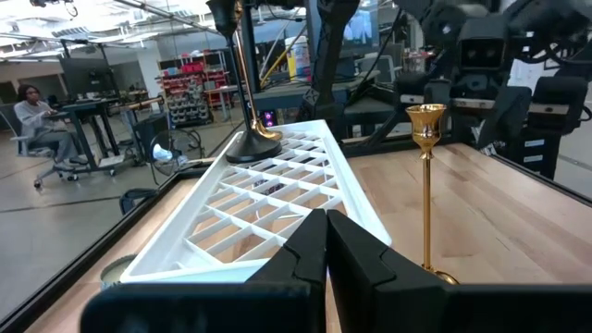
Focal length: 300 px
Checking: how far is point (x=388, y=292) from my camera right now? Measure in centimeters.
5.3 centimeters
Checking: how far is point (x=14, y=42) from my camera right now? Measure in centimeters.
382.2 centimeters
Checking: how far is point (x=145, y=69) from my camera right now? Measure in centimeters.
414.2 centimeters
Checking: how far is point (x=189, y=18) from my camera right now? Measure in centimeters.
404.6 centimeters
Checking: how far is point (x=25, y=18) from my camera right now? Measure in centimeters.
369.9 centimeters
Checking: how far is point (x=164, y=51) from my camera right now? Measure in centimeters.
412.7 centimeters
